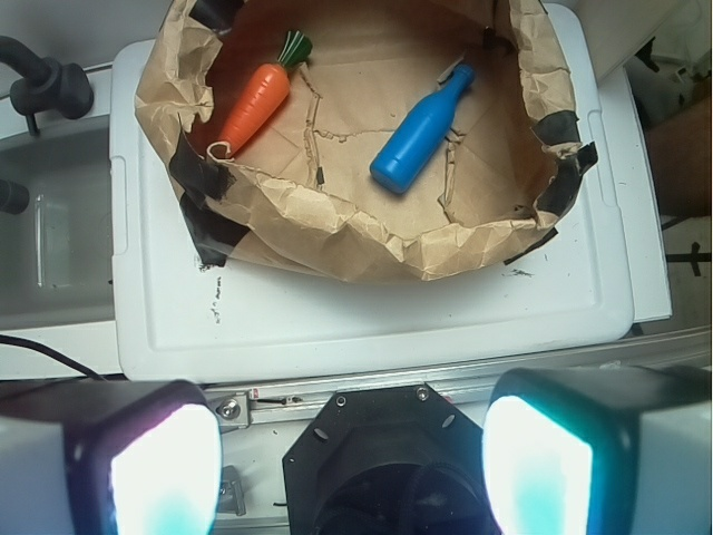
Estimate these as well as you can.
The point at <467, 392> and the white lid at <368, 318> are 0.097 metres apart.
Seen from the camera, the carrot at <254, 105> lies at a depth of 0.280 metres.
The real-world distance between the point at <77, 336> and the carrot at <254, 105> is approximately 0.240 metres.
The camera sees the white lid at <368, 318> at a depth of 0.289 metres.
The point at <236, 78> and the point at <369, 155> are 0.130 metres apart.
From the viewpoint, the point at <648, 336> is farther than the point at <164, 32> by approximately 0.086 metres.
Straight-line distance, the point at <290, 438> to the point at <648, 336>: 0.305 metres.
